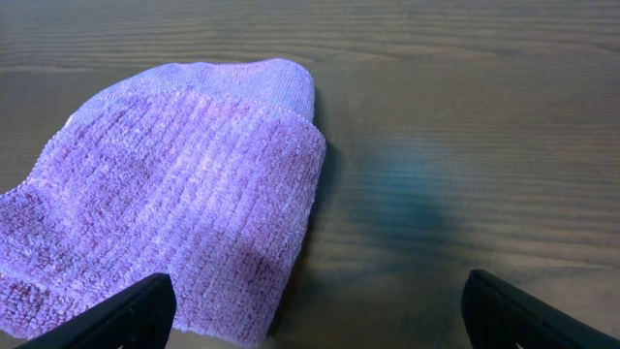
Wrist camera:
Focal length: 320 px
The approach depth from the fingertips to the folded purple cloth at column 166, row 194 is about 7 cm.
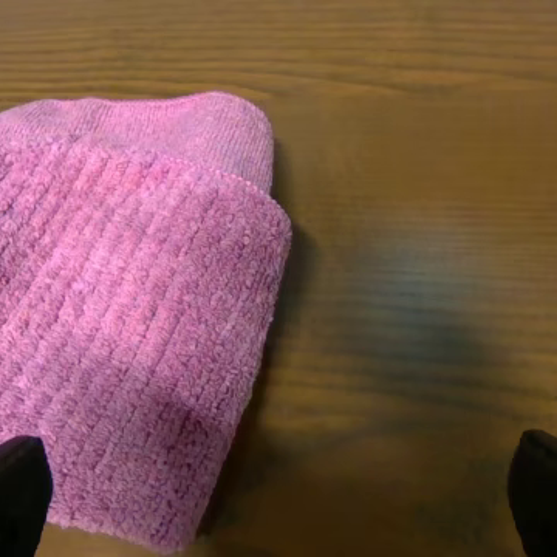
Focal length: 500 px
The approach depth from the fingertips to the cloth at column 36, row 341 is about 6 cm.
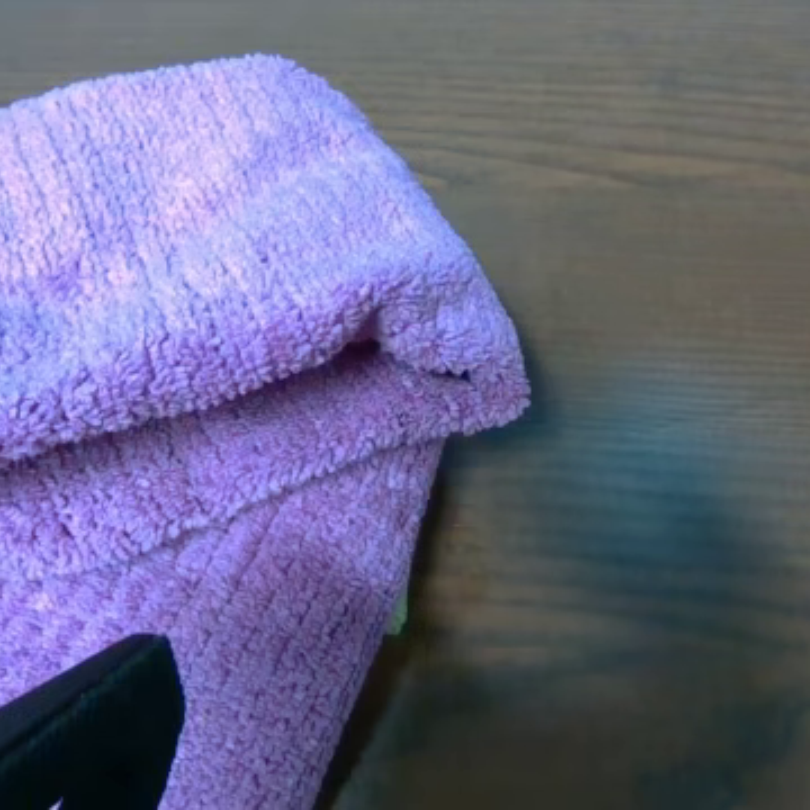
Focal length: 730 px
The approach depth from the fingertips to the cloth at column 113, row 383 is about 6 cm.
